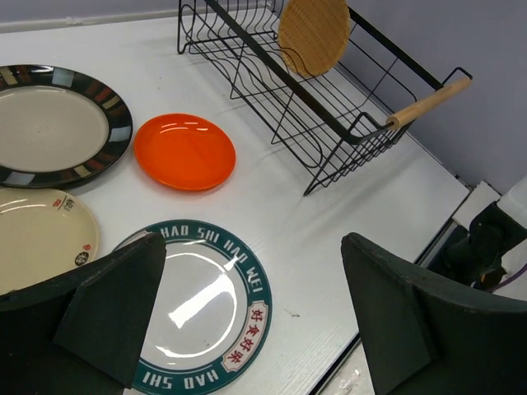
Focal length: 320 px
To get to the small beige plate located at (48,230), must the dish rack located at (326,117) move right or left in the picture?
left
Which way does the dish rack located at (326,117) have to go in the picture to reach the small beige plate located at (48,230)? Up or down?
down
